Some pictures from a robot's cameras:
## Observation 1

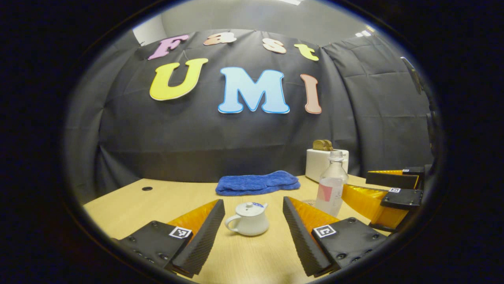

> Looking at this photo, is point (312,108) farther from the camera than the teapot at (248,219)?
Yes
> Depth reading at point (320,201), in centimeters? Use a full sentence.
The distance from the camera to point (320,201) is 20.6 centimetres.
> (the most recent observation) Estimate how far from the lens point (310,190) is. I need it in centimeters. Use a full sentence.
The camera sees point (310,190) at a depth of 45.9 centimetres.
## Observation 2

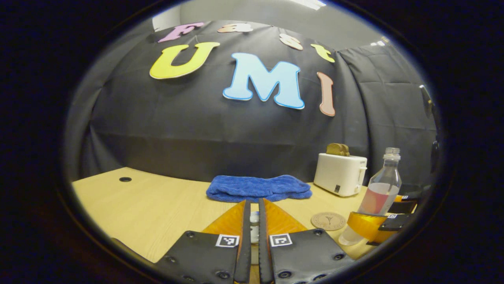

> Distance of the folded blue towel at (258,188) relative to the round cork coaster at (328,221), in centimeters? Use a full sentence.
Going straight from the round cork coaster at (328,221) to the folded blue towel at (258,188) covers 25.2 centimetres.
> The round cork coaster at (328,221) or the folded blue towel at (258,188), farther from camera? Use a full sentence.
Comparing the folded blue towel at (258,188) and the round cork coaster at (328,221), the more distant object is the folded blue towel.
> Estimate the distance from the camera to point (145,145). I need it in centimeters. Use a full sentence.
The camera is separated from point (145,145) by 41.9 centimetres.
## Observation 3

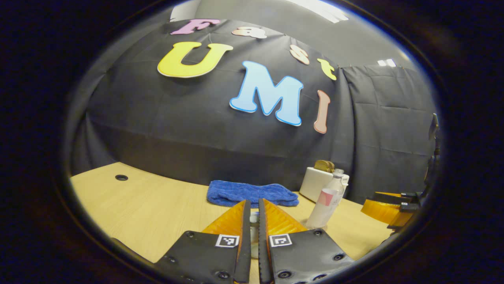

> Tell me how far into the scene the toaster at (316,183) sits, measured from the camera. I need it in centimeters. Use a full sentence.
From where the picture was taken, the toaster at (316,183) is about 52.3 centimetres away.
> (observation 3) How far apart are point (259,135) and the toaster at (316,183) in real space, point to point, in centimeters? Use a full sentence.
The toaster at (316,183) lies at a distance from point (259,135) of about 37.8 centimetres.
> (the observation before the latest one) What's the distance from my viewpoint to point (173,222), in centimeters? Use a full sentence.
The depth of point (173,222) is 17.4 centimetres.
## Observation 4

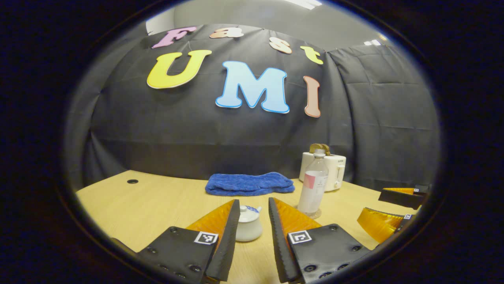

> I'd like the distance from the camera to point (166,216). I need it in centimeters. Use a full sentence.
In camera coordinates, point (166,216) has a depth of 21.3 centimetres.
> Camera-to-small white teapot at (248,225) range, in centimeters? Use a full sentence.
From where the picture was taken, the small white teapot at (248,225) is about 18.5 centimetres away.
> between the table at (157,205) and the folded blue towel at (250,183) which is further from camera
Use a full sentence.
For the table at (157,205) versus the folded blue towel at (250,183), the deeper object is the folded blue towel.
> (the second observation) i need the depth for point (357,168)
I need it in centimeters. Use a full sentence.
The picture puts point (357,168) at a depth of 32.9 centimetres.
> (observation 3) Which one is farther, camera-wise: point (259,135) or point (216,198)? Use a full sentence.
Seen from the camera, of point (259,135) and point (216,198) the further one is point (259,135).
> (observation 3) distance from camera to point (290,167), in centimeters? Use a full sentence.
The distance between the lens and point (290,167) is 61.9 centimetres.
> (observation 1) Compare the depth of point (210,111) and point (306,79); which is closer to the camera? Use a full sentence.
Depth-wise, of point (210,111) and point (306,79), the nearer is point (210,111).
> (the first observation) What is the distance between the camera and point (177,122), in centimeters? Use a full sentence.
Seen from the camera, point (177,122) lies at a depth of 56.8 centimetres.
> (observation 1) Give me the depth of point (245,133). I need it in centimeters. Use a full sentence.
Looking through the camera, point (245,133) is about 62.8 centimetres away.
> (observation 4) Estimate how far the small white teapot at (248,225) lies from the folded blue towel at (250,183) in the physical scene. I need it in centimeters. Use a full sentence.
The folded blue towel at (250,183) and the small white teapot at (248,225) are 30.2 centimetres apart.
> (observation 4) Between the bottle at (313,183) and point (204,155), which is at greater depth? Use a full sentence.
Ranking the bottle at (313,183) and point (204,155) by depth, the farther comes out as point (204,155).
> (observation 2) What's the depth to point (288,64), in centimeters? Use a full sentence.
As far as I can tell, point (288,64) is 56.7 centimetres from the camera.
